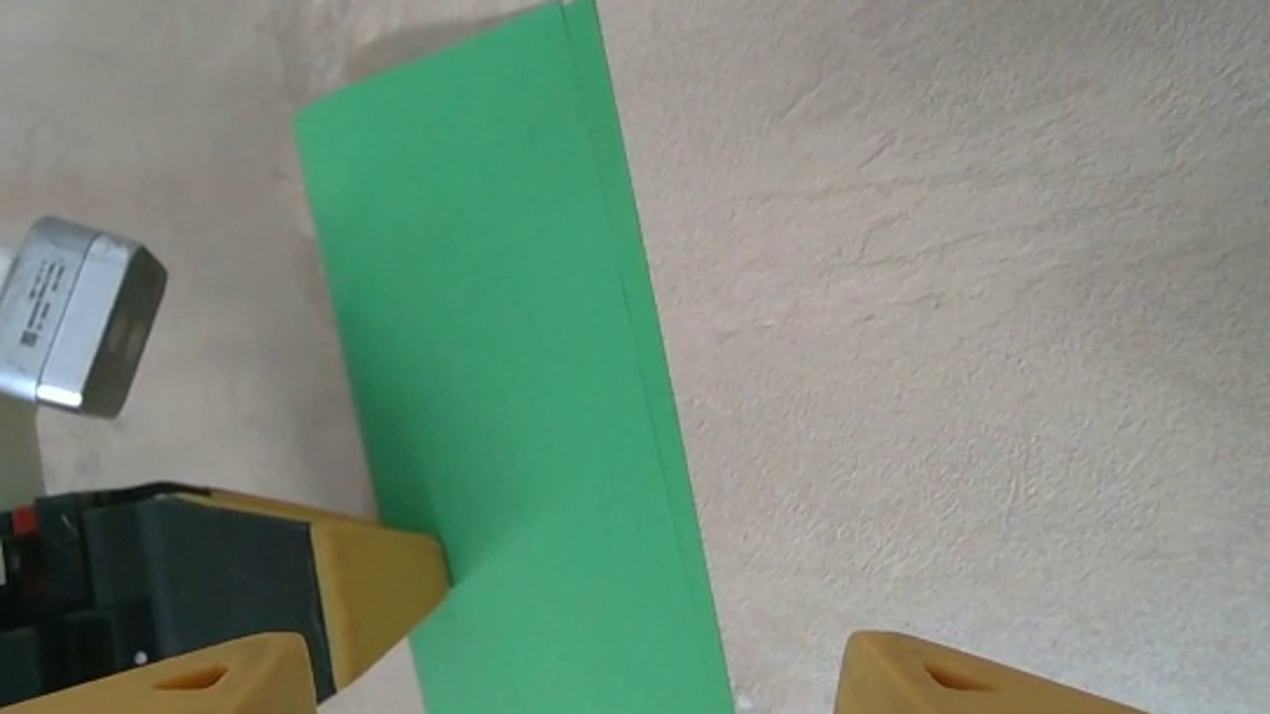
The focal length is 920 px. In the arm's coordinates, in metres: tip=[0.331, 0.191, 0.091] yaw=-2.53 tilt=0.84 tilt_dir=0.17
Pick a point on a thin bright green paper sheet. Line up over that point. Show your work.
Thin bright green paper sheet: at (468, 186)
Going straight down, the gripper lands at: (931, 501)
Gap right in the image ≈ -0.116 m
Gap up in the image ≈ 0.052 m
Image right, in the arm's axes = (cos(yaw), sin(yaw)) = (cos(-2.53), sin(-2.53)) = (-0.819, -0.574)
Image up, in the arm's axes = (-sin(yaw), cos(yaw)) = (0.574, -0.819)
Move = gap right × image right + gap up × image up = -0.116 × (-0.819, -0.574) + 0.052 × (0.574, -0.819) = (0.125, 0.024) m
Target = tip + move = (0.331, 0.191) + (0.125, 0.024) = (0.456, 0.215) m
Distance to move = √(0.125² + 0.024²) = 0.127 m
Lined up before the move (within 0.02 m)? 0.127 ≥ 0.02, so no
